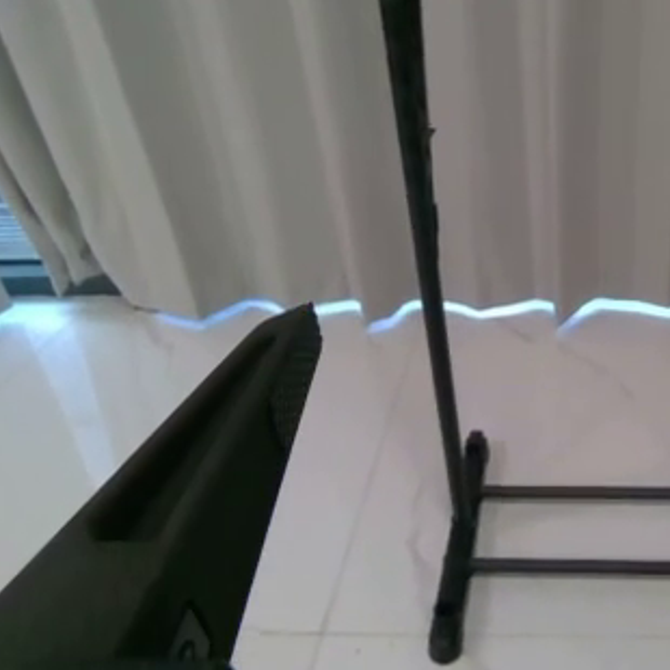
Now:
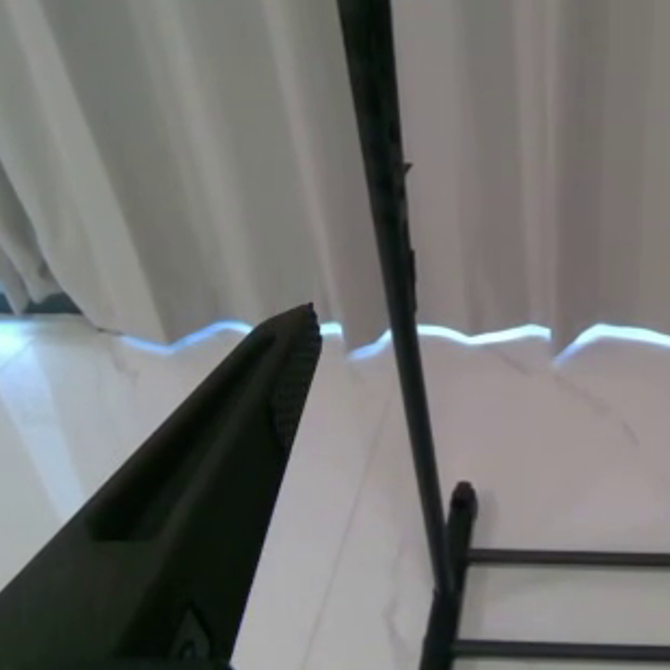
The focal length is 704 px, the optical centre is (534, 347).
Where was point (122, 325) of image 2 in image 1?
[157, 303]
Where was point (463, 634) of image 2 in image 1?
[479, 554]
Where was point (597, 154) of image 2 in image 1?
[595, 139]
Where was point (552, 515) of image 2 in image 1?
[556, 460]
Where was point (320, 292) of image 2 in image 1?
[340, 274]
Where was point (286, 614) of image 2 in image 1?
[320, 542]
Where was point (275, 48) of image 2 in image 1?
[303, 44]
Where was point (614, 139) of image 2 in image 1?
[610, 125]
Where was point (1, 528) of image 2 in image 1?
[59, 475]
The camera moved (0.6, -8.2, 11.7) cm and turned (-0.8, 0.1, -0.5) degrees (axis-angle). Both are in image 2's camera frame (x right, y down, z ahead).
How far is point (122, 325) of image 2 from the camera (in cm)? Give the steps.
Same point in image 1: (157, 303)
Lens distortion: small
With the camera's turn undone = (157, 303) rotated by (0.8, -0.1, 0.5) degrees = (155, 290)
Shift in y = 290 − 325 = -35 px
Pixels from centre = 290 − 347 = -57 px
Depth = (focal length × move down − pixels from centre × move ahead) / shift = (704 × (-8.2) − (-57) × 11.7) / (-35) = (-5772.8 − (-666.9)) / (-35) = -5105.9 / (-35) = 145.9 cm
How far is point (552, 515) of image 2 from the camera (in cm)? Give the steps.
Same point in image 1: (556, 460)
Lens distortion: small
With the camera's turn undone = (556, 460) rotated by (0.8, -0.1, 0.5) degrees = (554, 450)
Shift in y = 450 − 515 = -65 px
Pixels from centre = 450 − 347 = 103 px
Depth = (focal length × move down − pixels from centre × move ahead) / shift = (704 × (-8.2) − 103 × 11.7) / (-65) = (-5772.8 − 1205.1) / (-65) = -6977.9 / (-65) = 107.4 cm
